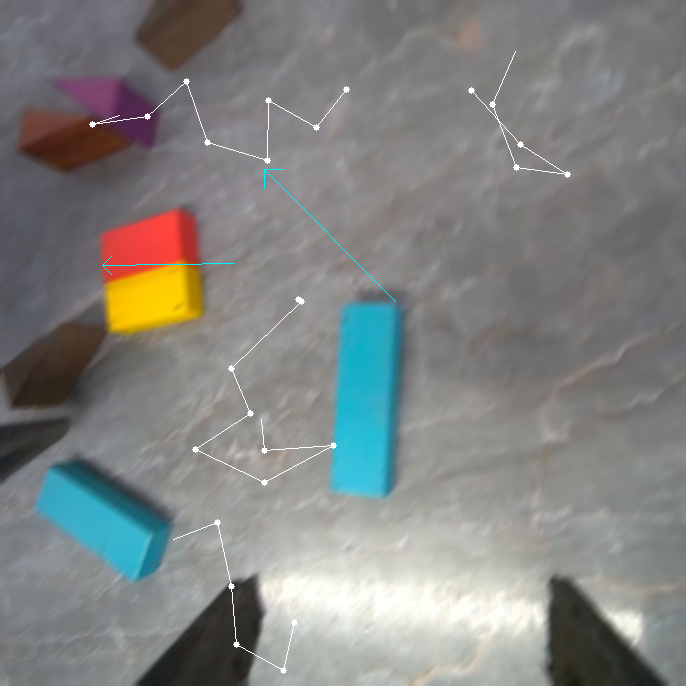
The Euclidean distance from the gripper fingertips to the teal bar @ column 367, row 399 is 12.4 centimeters.
